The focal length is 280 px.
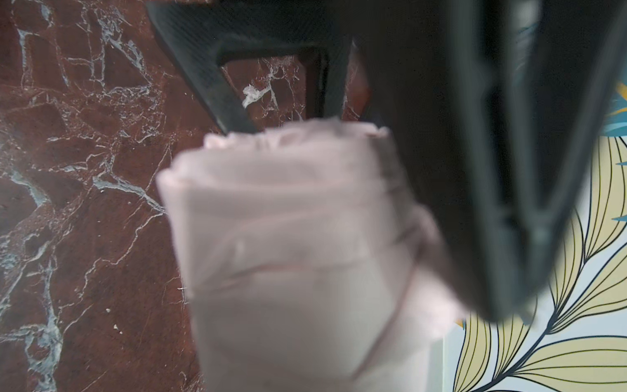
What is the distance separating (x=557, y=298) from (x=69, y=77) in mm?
702

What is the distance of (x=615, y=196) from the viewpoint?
42.6 cm

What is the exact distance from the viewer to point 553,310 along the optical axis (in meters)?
0.44

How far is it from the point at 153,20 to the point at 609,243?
2.017 feet

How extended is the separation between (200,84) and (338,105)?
0.160 feet

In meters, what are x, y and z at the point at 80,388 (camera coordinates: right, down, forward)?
(-0.189, 0.146, 0.222)

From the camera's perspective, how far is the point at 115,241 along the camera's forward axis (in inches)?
10.20

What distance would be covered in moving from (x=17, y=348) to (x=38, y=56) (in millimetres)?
228

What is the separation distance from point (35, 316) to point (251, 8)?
273 mm

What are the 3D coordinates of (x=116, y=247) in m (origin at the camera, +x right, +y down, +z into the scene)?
(-0.181, 0.045, 0.258)

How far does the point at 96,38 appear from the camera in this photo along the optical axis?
11.35 inches

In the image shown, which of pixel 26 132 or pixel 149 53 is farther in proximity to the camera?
pixel 149 53

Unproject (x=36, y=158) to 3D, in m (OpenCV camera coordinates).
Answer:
(-0.232, -0.028, 0.240)

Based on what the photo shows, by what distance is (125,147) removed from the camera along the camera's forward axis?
28.1cm

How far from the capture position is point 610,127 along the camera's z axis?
455 millimetres

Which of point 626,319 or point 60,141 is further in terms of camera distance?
point 626,319

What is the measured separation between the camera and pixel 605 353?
1.260 ft

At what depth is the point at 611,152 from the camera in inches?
17.50

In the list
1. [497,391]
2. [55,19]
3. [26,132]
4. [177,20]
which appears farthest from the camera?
[497,391]

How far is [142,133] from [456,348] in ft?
2.04

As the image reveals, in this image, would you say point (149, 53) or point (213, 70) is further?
point (149, 53)

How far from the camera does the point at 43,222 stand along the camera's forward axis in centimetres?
23.3

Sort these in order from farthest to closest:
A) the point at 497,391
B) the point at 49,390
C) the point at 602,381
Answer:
the point at 497,391 → the point at 602,381 → the point at 49,390
